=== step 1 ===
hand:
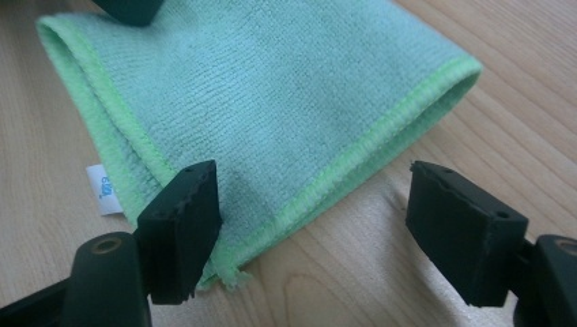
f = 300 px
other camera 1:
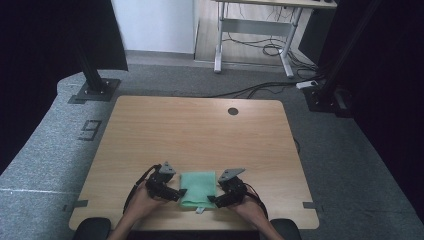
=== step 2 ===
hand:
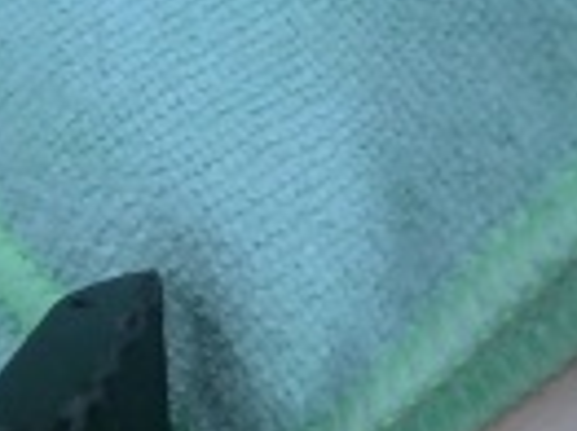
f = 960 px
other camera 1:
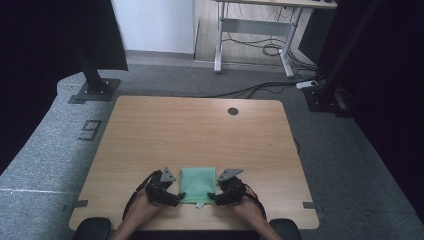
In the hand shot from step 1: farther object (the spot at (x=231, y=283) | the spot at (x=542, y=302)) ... spot at (x=231, y=283)
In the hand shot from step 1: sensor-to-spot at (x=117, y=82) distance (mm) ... 102
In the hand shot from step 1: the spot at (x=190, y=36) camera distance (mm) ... 117
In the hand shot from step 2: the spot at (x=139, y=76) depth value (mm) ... 108
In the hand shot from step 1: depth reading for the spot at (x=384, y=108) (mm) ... 84
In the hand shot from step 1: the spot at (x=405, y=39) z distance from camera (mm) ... 86
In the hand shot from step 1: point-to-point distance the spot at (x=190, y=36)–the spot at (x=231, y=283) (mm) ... 95
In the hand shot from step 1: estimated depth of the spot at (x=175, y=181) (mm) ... 73
